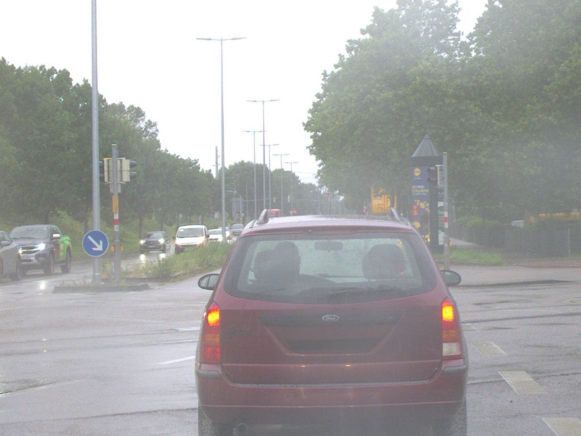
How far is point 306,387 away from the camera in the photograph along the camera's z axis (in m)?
8.16

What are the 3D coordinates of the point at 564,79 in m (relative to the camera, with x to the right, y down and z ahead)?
(12.53, -6.27, 67.65)

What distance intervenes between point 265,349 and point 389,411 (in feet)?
2.48

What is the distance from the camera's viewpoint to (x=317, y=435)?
320 inches

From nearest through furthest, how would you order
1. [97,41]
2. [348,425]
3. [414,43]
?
[348,425], [97,41], [414,43]

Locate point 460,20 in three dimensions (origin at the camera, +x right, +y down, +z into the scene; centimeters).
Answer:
(823, -950, 7172)

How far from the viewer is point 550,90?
70.4 metres

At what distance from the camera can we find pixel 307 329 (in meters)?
8.14

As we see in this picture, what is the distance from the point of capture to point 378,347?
8.16 meters

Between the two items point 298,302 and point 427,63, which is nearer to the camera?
point 298,302

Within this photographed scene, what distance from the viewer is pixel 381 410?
8.12 meters

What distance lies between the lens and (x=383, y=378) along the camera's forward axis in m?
8.17

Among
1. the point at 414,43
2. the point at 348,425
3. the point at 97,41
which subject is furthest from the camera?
the point at 414,43

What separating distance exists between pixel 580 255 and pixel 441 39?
12.4m

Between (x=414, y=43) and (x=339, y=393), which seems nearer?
(x=339, y=393)

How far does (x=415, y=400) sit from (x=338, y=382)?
0.44 metres

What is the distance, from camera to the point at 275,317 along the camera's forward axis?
8235 millimetres

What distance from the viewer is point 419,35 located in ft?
235

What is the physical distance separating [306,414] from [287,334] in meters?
0.45

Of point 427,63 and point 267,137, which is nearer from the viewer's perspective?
point 267,137

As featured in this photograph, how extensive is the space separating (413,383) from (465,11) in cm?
6503

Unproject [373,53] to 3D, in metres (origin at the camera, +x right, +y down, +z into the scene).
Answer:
(3.88, -7.67, 69.82)

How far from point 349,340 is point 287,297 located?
447mm
